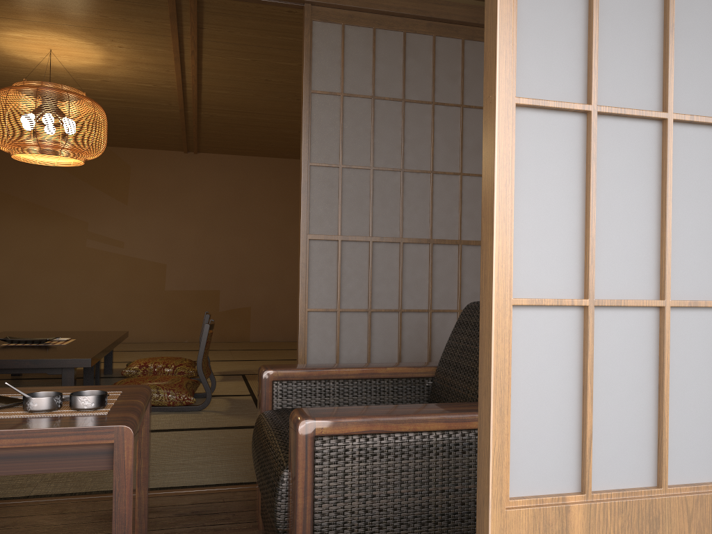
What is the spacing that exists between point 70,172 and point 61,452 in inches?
286

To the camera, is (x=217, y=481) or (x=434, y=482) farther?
(x=217, y=481)

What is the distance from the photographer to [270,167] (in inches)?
329

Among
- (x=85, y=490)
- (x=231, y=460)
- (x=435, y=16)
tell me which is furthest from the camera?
(x=231, y=460)

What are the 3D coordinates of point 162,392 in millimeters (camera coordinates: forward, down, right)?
(3792, 696, -1191)

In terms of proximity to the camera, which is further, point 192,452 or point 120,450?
point 192,452

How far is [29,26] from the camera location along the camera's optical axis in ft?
13.6

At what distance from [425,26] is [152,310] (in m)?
6.29

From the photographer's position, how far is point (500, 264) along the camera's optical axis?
2.82ft

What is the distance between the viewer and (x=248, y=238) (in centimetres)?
829

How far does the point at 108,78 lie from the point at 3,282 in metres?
3.69

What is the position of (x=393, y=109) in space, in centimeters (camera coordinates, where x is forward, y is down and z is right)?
(341, -94, 21)

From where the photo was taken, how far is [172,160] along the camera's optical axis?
8.05 metres

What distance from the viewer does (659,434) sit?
3.10 ft

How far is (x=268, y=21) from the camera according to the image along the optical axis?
4.00 metres

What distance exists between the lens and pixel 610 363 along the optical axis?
355 centimetres

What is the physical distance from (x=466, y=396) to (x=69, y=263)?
7098 millimetres

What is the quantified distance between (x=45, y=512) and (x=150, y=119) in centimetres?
515

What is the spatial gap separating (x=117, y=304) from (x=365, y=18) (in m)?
6.30

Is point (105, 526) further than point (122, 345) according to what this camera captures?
No

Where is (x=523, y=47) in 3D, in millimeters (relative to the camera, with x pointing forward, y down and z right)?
(3335, -1253, 905)

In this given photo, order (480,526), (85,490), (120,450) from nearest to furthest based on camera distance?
(480,526), (120,450), (85,490)

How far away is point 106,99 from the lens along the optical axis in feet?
19.0
